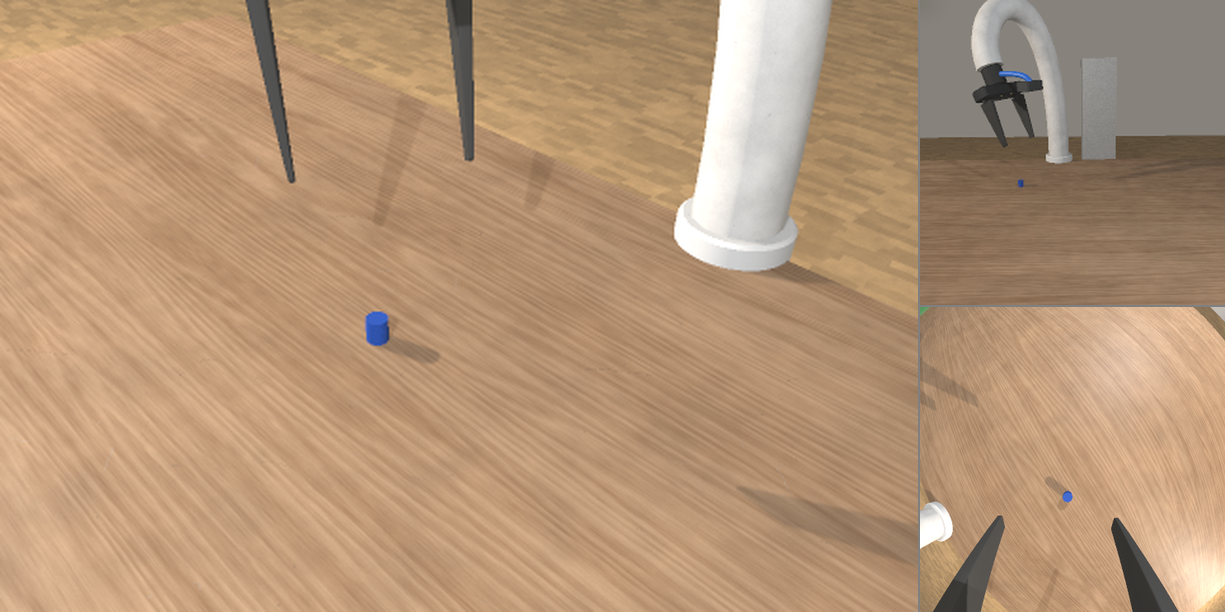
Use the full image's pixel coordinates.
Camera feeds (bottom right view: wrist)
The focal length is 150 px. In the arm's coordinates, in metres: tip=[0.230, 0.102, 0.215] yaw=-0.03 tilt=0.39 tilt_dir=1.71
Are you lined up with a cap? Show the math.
Cap: pixel (1068, 497)
Where the gripper would land: (1063, 497)
Error right in the picture ≈ 0.008 m
Error up in the picture ≈ 0.005 m
Picture right, in the arm's axes = (cos(yaw), sin(yaw)) = (cos(-0.03), sin(-0.03)) = (1.000, -0.030)
Picture up, in the arm's axes = (-sin(yaw), cos(yaw)) = (0.030, 1.000)
Move = error right × picture right + error up × picture up = 0.008 × (1.000, -0.030) + 0.005 × (0.030, 1.000) = (0.008, 0.005) m
Goal = tip + move = (0.230, 0.102) + (0.008, 0.005) = (0.238, 0.107) m
Length of the move = √(0.008² + 0.005²) = 0.009 m
Lined up (within 0.02 m)? 0.009 < 0.02, so yes
